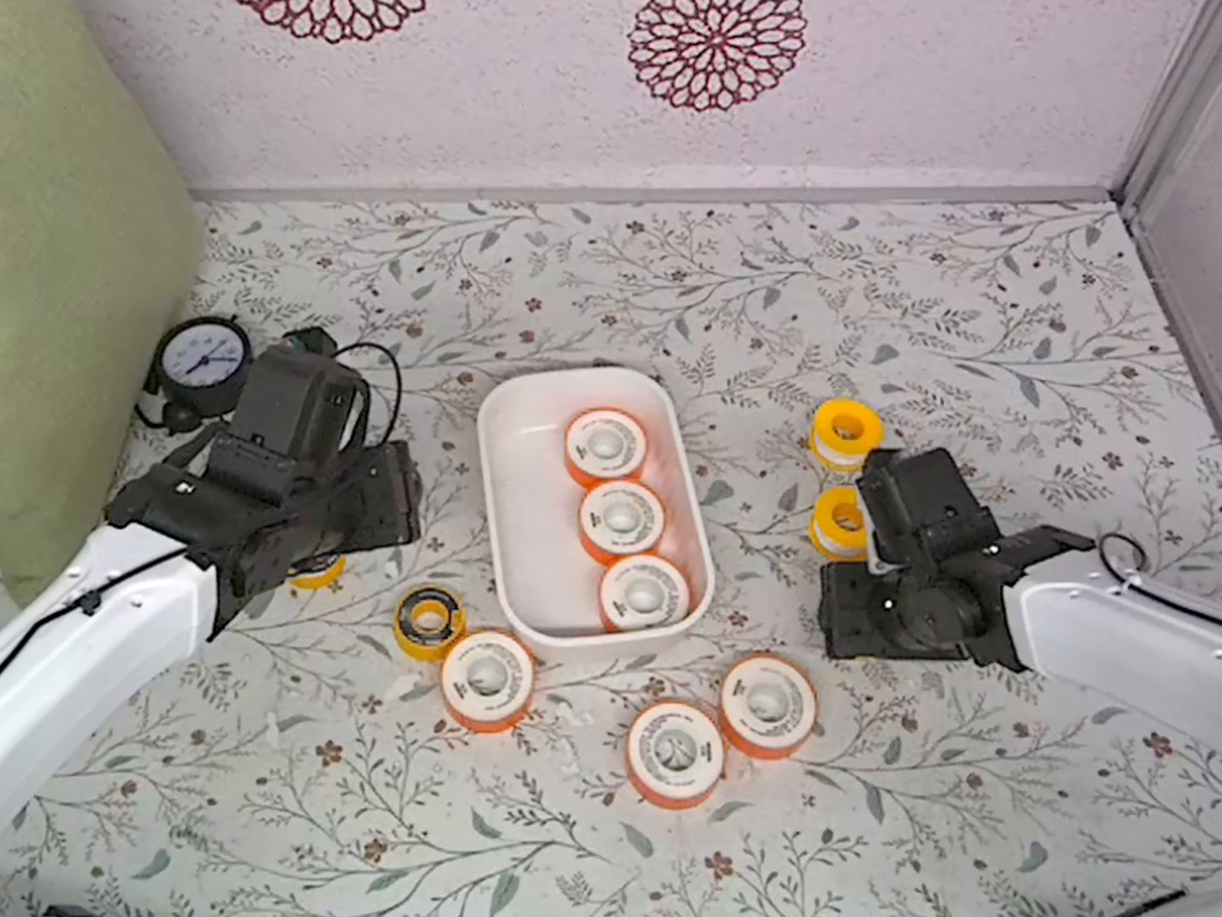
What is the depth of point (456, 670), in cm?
90.1
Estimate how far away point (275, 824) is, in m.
0.850
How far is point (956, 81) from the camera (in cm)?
118.9
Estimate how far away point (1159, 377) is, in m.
1.099
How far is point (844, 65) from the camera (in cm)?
118.4
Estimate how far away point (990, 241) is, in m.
1.208
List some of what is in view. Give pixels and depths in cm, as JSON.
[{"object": "black pressure gauge", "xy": [204, 366], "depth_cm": 107.4}, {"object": "orange white tape roll bottom", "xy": [674, 752], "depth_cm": 87.9}, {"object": "orange white tape roll", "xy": [768, 702], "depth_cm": 90.3}, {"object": "orange white tape roll", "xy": [488, 680], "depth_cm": 91.0}]
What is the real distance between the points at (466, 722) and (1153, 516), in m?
0.597
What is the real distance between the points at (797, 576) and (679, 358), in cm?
23.4
